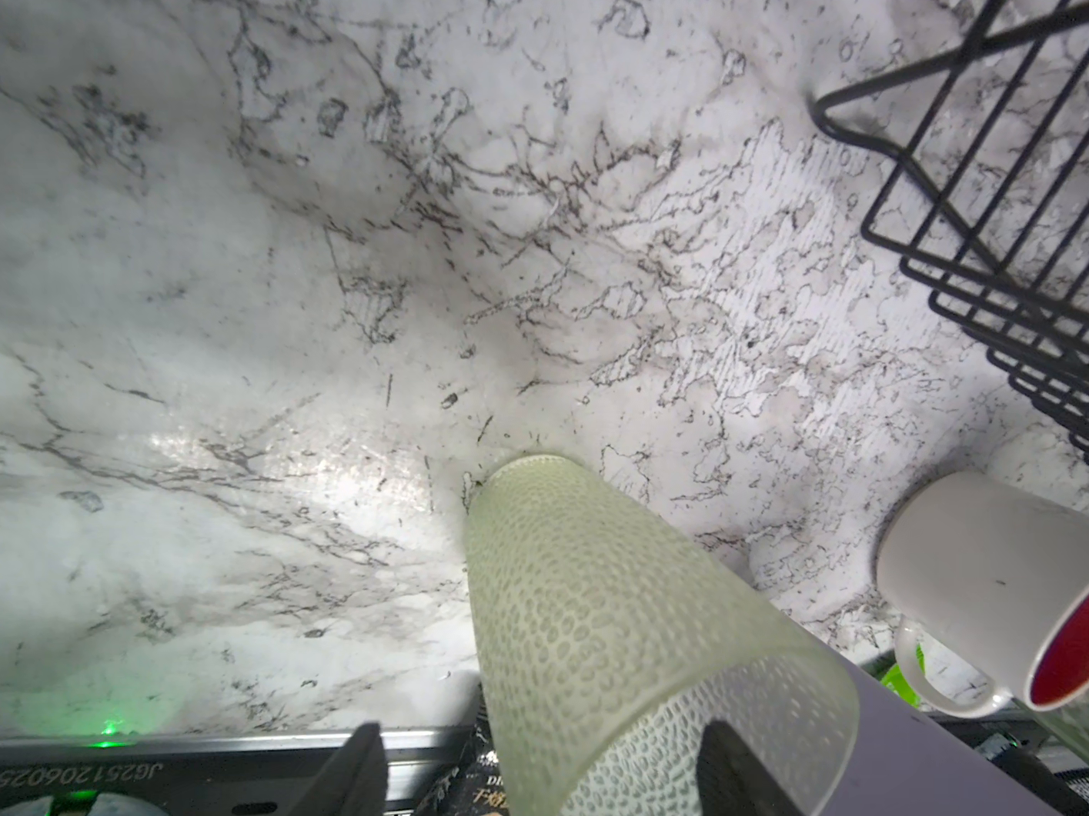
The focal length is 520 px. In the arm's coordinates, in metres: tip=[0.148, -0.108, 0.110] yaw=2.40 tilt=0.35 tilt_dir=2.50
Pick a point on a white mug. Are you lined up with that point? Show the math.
White mug: at (1026, 584)
Where the gripper would land: (533, 759)
Offset right in the picture: about 0.242 m
Offset up in the picture: about -0.054 m (measured parallel to the ground, though from here the point appears above the landing spot)
Picture right, in the arm's axes = (cos(yaw), sin(yaw)) = (cos(2.40), sin(2.40)) = (-0.737, 0.675)
Picture up, in the arm's axes = (-sin(yaw), cos(yaw)) = (-0.675, -0.737)
Move = offset right * picture right + offset up * picture up = 0.242 * (-0.737, 0.675) + (-0.054) * (-0.675, -0.737) = (-0.142, 0.203) m
Goal = tip + move = (0.148, -0.108) + (-0.142, 0.203) = (0.006, 0.095) m
Distance to move = sqrt((-0.142)^2 + 0.203^2) = 0.248 m
Lined up (within 0.02 m)? 0.248 >= 0.02, so no
